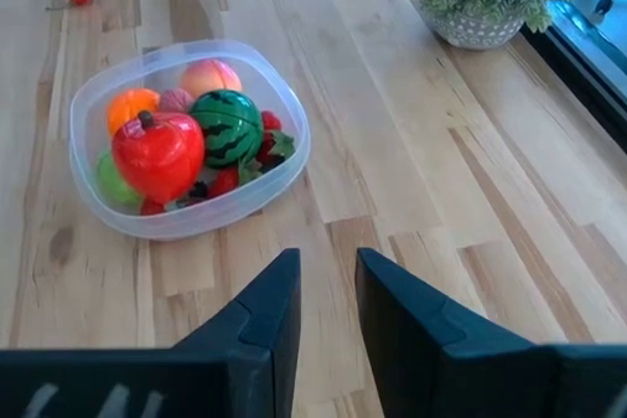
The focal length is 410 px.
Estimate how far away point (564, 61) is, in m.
0.404
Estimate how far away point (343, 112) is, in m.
0.380
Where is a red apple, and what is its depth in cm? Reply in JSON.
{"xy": [156, 149], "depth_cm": 24.8}
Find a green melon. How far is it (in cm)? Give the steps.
Position in the image: (226, 122)
Opposite edges: (218, 90), (240, 166)
Size in pixels = √((240 − 218)² + (166 − 90)²) = 79 px
Physical size ≈ 5.7 cm
Depth = focal length × physical size ÷ size in pixels = 410 × 5.7 ÷ 79 = 29.6 cm
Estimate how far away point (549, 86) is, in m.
0.402
